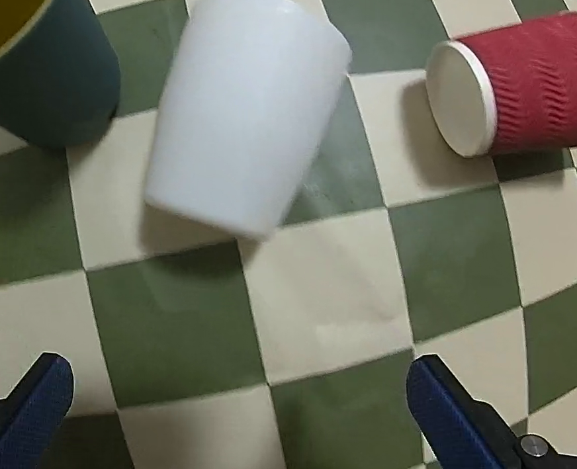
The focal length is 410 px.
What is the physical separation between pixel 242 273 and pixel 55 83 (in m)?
0.120

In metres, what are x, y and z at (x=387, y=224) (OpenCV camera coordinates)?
(0.051, -0.005, 0.207)

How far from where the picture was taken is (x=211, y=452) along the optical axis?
18.5cm

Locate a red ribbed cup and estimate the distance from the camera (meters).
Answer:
(533, 93), 0.167 meters

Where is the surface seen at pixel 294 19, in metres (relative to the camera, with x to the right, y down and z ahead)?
(0.004, -0.078, 0.134)

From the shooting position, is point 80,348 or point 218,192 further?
point 80,348

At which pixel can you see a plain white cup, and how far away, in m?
[242, 116], 0.139 m

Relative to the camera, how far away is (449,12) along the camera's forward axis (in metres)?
0.226

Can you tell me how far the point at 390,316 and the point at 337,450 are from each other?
0.251ft

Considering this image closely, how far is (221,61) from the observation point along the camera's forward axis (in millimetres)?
138

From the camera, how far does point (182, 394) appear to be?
0.186 m

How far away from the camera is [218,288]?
0.631ft

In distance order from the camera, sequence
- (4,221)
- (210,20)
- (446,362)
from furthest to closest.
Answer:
(446,362) → (4,221) → (210,20)

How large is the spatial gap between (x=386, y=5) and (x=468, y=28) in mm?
61

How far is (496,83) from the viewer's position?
0.167m

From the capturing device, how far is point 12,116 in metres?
0.123

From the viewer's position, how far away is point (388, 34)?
0.217m

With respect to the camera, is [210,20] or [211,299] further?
[211,299]

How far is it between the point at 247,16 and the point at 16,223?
15.5cm
